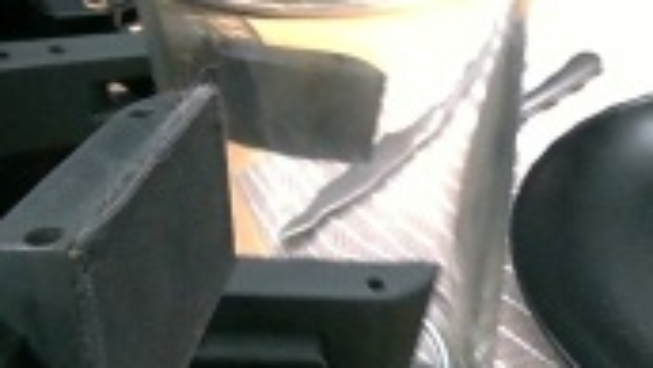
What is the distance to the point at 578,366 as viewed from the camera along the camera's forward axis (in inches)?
10.21

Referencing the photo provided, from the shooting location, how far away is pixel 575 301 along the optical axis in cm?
29.4

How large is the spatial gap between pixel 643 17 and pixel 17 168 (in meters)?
0.41

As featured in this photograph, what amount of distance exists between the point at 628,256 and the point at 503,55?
22.9 cm

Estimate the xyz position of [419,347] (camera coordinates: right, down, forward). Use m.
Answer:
(0.015, 0.026, 0.135)

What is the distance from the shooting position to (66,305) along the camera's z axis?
69 mm

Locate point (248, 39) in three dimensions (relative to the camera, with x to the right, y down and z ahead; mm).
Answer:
(-9, -18, 104)

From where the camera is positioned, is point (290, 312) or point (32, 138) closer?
point (290, 312)

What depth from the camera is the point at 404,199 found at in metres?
0.12

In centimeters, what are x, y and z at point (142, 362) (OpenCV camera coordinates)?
(-1.6, 1.6, 7.8)

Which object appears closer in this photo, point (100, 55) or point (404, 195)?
point (404, 195)

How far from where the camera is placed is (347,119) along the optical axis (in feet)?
0.36

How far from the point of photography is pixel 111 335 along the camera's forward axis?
7.2 cm

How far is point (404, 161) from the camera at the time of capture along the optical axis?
114mm

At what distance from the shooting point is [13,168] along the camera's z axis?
0.17 m

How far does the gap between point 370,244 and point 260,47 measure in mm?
35

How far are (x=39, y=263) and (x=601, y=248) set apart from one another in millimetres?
283

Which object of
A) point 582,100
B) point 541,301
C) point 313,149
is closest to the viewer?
point 313,149

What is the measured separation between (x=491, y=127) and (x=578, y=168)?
0.24 m

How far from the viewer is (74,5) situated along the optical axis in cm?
18.3

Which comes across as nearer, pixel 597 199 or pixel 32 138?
pixel 32 138

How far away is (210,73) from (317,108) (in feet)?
0.05

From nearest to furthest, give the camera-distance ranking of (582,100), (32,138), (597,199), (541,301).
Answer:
(32,138)
(541,301)
(597,199)
(582,100)
